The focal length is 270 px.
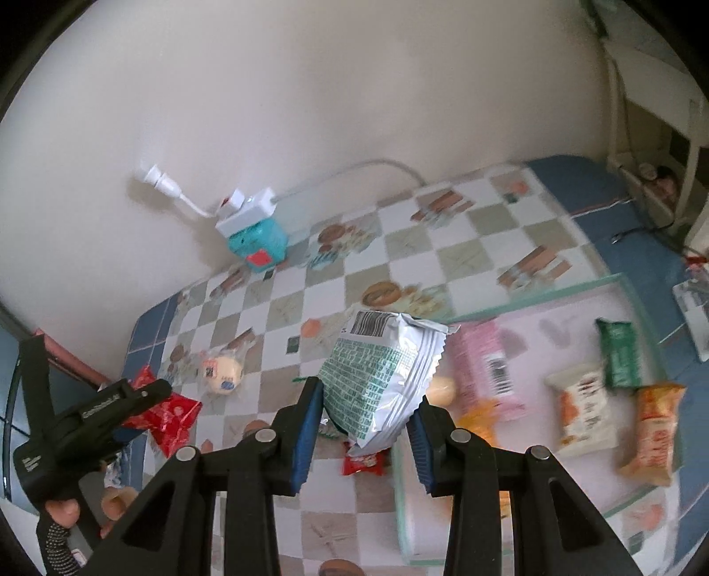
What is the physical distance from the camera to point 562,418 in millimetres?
186

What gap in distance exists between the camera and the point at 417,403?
9.2 centimetres

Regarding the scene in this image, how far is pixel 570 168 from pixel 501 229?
0.247 m

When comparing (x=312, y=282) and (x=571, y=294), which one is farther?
(x=312, y=282)

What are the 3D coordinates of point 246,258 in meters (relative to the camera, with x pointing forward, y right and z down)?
(0.448, -0.200, -0.095)

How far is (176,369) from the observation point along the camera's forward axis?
17.30 inches

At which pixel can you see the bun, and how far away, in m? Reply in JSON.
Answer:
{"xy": [222, 370], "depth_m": 0.334}

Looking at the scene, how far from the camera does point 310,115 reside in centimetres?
32.7

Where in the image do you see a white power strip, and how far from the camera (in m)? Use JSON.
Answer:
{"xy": [247, 214], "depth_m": 0.386}

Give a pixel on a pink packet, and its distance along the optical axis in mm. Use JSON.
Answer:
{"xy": [488, 368], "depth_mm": 212}

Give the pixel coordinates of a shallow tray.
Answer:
(621, 284)

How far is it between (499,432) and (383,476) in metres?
0.118

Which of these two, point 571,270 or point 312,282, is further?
point 312,282

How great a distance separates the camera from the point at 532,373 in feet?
0.736

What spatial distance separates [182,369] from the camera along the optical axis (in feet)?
1.411

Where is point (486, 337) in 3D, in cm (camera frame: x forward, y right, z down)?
(23.1, 11.7, 2.3)

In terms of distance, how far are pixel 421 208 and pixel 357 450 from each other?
0.395m

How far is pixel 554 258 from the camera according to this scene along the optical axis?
27.3cm

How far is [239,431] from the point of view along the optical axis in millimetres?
315

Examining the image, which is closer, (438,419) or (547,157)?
(438,419)

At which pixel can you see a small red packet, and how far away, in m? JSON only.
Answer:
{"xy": [364, 463], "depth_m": 0.229}

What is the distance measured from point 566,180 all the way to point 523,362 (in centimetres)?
35.1
